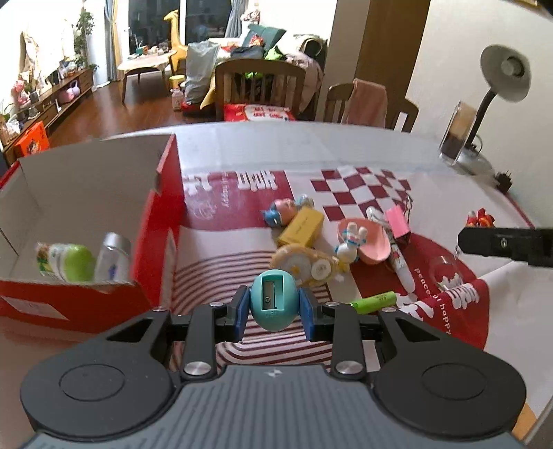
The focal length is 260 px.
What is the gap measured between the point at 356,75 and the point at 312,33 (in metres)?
0.562

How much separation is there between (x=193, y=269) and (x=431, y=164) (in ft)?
1.914

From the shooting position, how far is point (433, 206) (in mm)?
415

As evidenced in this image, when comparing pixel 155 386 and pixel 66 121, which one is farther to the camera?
pixel 66 121

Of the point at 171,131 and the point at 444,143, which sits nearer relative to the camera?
the point at 171,131

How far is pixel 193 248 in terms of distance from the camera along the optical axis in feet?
0.980

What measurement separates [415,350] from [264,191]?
34.0 centimetres

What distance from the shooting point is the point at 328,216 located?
0.362 metres

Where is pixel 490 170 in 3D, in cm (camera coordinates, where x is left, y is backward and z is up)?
(-65.0, -55.5, 18.3)

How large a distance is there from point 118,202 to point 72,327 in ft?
0.662

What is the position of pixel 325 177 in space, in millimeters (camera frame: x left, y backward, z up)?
(-89, -430, 92)

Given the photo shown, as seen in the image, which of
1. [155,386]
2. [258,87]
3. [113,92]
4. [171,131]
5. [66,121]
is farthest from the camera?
[113,92]

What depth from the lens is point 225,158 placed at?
44.0cm

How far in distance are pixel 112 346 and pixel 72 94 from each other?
3847 mm

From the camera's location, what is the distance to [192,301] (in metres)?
0.253

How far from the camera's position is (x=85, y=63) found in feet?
8.433

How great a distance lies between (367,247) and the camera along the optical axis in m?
0.307

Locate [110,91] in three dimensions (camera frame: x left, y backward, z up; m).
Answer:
(2.445, -2.907, 2.109)

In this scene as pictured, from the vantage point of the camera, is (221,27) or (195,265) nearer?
(195,265)

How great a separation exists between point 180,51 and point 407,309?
4.439 meters

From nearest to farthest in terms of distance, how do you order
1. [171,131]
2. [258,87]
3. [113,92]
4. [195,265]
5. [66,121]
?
[195,265]
[171,131]
[258,87]
[66,121]
[113,92]

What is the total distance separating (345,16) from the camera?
56.28 inches

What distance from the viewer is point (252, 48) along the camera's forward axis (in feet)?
5.923
